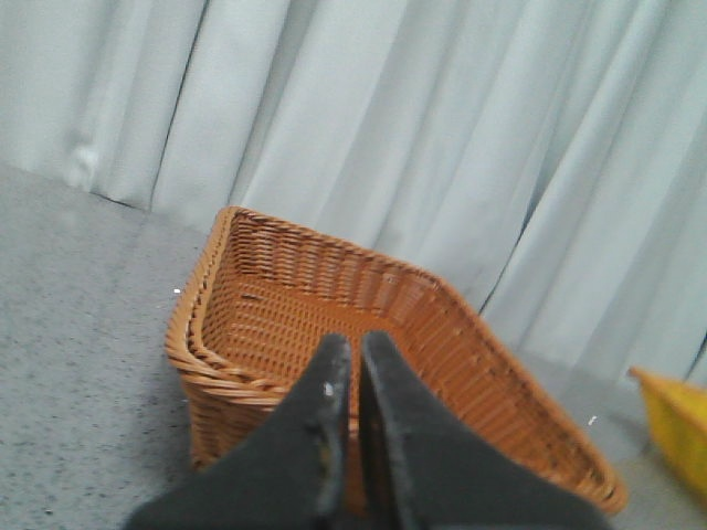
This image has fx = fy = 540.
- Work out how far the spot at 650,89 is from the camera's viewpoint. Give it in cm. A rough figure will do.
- 69 centimeters
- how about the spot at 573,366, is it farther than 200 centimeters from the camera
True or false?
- false
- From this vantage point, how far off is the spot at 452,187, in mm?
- 660 millimeters
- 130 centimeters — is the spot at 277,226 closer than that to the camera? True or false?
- true
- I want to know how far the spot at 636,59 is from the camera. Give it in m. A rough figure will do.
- 0.65 meters
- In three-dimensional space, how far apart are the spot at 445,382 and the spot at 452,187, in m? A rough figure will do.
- 0.29 meters
